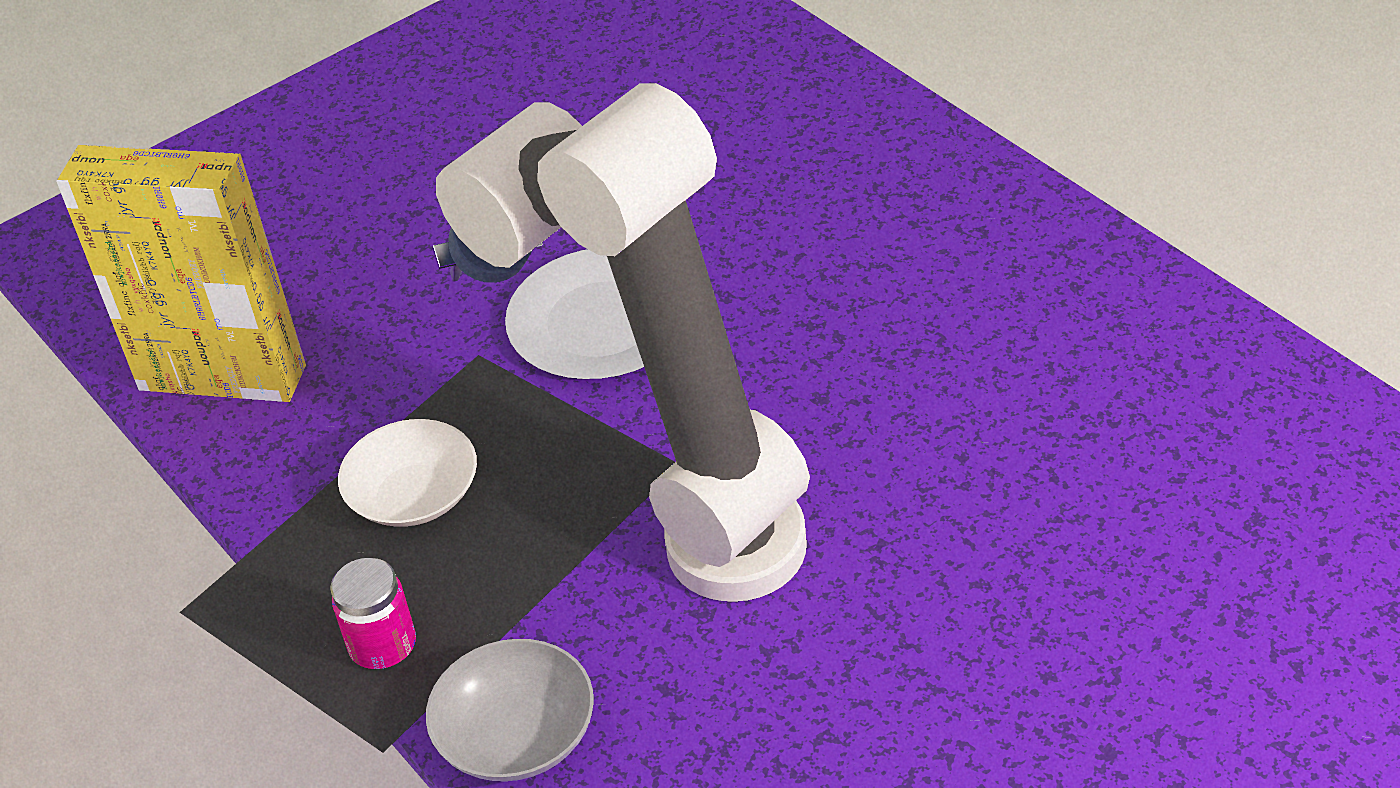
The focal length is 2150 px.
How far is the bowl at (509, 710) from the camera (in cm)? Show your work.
Actual span ≈ 14.8 cm
Endpoints: (426, 710), (591, 710)
Apparent span = 591 - 426 = 165 px
Depth = focal length × actual span / apparent span = 2150 × 14.8 / 165 = 192.8 cm
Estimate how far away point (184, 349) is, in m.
2.24
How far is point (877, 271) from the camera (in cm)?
232.6
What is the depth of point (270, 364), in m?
2.23
